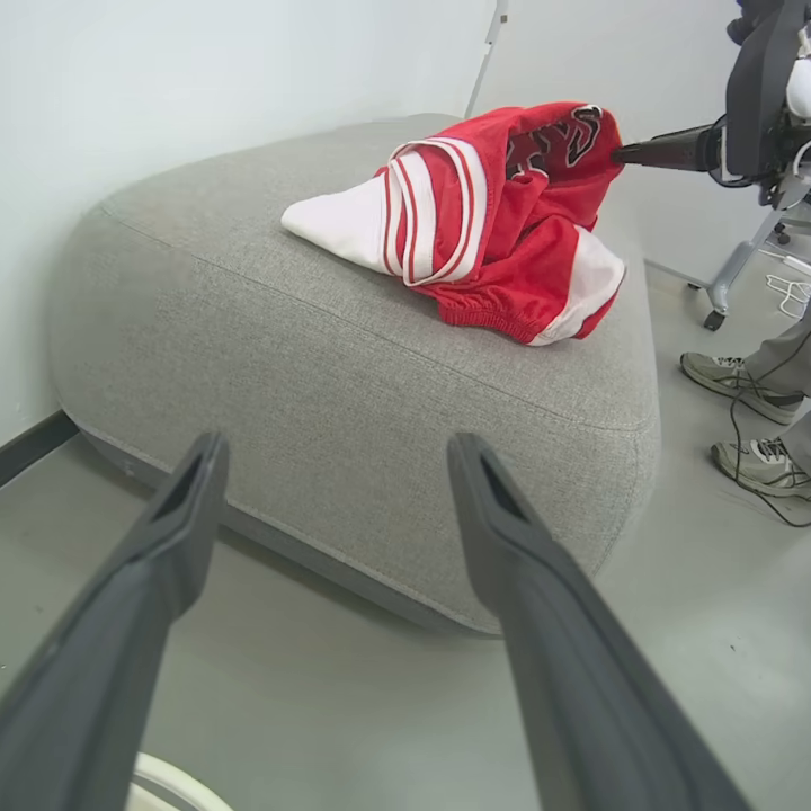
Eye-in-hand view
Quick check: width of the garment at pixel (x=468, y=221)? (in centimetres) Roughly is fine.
About 15 cm.

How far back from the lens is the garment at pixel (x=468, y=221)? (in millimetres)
387 mm.

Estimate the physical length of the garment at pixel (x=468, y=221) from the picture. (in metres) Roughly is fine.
Around 0.23 m, longest side.

